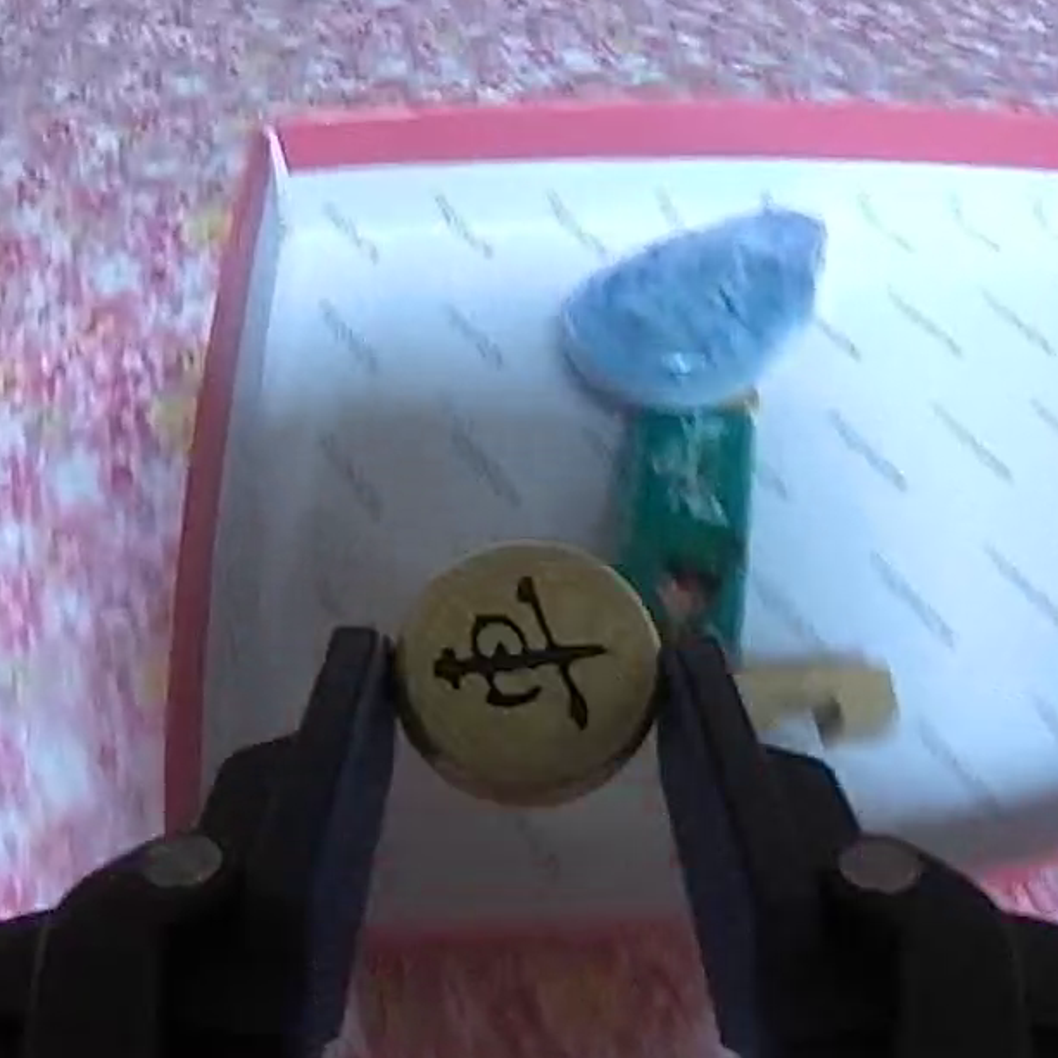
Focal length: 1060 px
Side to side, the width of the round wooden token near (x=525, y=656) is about 2.9 cm.
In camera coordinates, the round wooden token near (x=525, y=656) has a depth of 11.9 cm.
